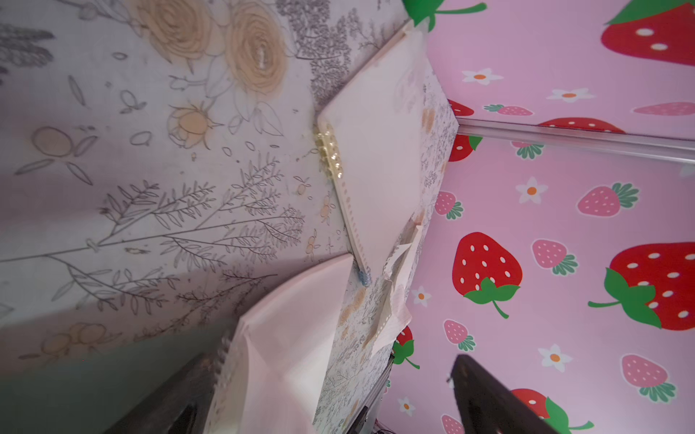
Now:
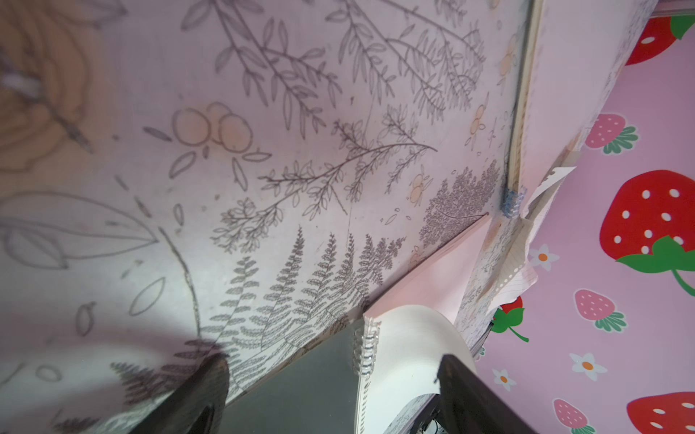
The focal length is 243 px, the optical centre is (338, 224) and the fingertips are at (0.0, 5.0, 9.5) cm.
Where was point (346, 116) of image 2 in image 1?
[185, 290]
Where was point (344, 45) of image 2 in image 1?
[177, 259]
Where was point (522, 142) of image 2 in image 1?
[357, 243]
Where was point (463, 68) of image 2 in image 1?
[286, 228]
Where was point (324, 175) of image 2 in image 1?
[171, 326]
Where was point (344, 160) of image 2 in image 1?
[188, 311]
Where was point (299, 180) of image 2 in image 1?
[148, 337]
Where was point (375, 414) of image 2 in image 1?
out of view
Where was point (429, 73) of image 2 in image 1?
[255, 242]
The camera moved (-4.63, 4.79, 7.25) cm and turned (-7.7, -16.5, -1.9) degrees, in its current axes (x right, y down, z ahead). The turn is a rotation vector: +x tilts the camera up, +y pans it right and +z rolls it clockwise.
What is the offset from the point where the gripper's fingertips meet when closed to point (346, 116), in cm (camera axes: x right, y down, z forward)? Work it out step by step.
Match in image 1: (185, 290)
Lens distortion: small, but non-square pixels can throw off triangulation
Depth by eye ≈ 8.6 cm
Right of the camera ≈ 0.3 cm
Down from the camera ≈ -3.6 cm
From the fingertips = (right, down, depth) − fingertips = (0.3, -3.6, 8.6) − (0.0, 5.0, 9.5) = (0.3, -8.6, -0.9) cm
If I closed now, would that point be between the fingertips? no
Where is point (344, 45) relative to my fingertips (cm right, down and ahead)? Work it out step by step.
Match in image 1: (177, 259)
Lens distortion: small, but non-square pixels can throw off triangulation
Depth by eye ≈ 7.6 cm
Right of the camera ≈ 0.2 cm
Down from the camera ≈ -5.3 cm
From the fingertips = (right, down, depth) − fingertips = (0.2, -5.3, 7.6) − (0.0, 5.0, 9.5) = (0.2, -10.3, -1.9) cm
If I closed now, would that point be between the fingertips? no
